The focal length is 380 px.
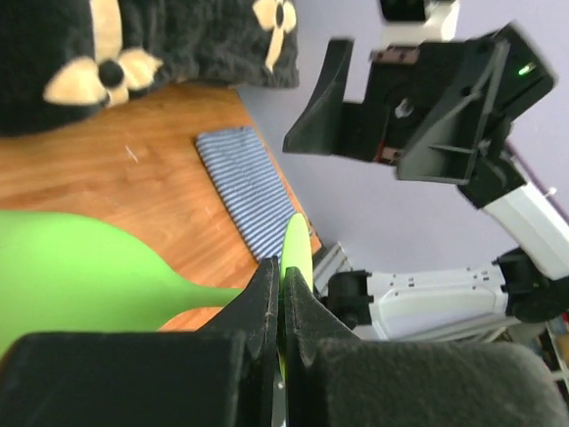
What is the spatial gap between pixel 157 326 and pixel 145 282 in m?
0.020

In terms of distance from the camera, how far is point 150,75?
435 millimetres

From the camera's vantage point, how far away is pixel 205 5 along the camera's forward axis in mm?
466

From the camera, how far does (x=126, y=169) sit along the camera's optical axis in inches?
20.37

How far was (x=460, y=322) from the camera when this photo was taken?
0.877m

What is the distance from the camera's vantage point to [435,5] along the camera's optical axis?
0.295m

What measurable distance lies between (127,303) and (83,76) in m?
0.275

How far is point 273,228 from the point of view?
28.48 inches

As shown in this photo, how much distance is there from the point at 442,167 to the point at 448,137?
0.81 inches

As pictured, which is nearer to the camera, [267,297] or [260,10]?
[267,297]

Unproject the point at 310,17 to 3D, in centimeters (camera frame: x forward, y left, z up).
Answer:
(82.5, -5.7, 42.2)

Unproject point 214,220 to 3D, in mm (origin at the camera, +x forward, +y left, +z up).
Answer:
(619, 112, -12)

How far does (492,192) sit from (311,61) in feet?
1.878

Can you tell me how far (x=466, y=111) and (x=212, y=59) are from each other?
0.382m

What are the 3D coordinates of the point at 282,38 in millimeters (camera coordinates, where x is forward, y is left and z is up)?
(671, 4, 305)

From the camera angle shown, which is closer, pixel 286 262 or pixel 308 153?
pixel 286 262

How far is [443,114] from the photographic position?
0.245 meters

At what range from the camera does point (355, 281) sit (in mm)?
599

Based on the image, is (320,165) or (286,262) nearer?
(286,262)

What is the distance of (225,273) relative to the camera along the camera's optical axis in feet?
1.928

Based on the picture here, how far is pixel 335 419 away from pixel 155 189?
54.9 centimetres

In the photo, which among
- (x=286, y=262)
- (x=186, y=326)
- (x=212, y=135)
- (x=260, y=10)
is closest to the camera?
(x=286, y=262)

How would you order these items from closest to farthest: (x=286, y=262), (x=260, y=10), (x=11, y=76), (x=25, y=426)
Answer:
(x=25, y=426) < (x=286, y=262) < (x=11, y=76) < (x=260, y=10)
